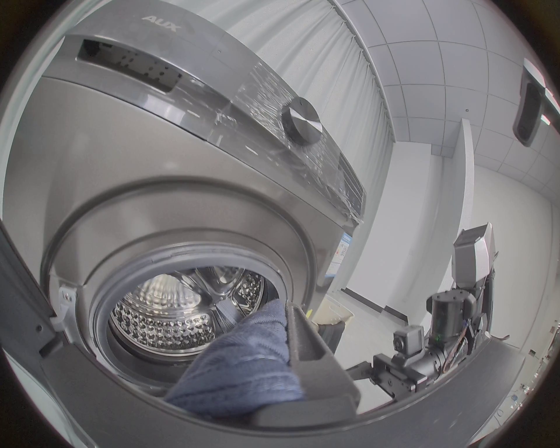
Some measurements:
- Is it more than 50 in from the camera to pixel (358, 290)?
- Yes
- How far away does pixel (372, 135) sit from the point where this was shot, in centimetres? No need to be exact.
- About 155 cm
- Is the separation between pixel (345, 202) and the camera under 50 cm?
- Yes
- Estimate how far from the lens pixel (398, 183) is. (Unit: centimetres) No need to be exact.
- About 212 cm
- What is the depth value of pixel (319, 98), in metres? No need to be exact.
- About 0.88 m
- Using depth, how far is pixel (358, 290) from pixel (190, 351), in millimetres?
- About 2514 mm
